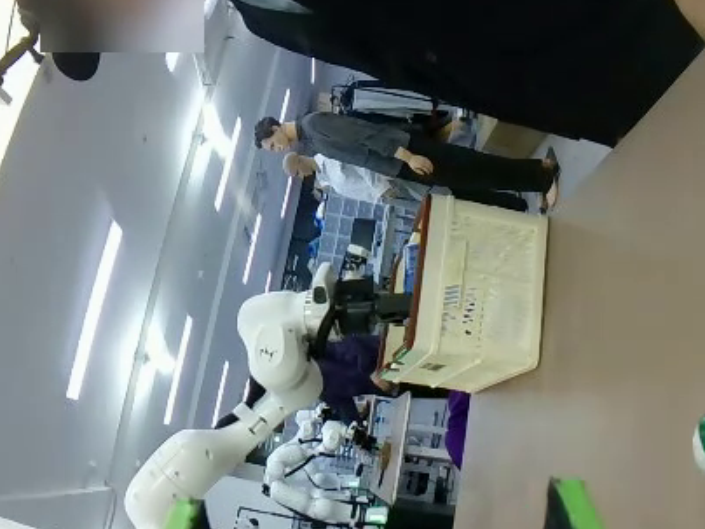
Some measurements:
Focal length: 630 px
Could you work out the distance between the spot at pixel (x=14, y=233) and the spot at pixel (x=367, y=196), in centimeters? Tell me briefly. About 186.4 centimeters.
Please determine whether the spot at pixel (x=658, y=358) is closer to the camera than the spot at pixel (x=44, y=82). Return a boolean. True
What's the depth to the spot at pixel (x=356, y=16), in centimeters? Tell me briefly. The depth is 66.9 centimeters.
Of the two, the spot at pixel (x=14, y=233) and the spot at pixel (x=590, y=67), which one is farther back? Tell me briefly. The spot at pixel (x=14, y=233) is more distant.
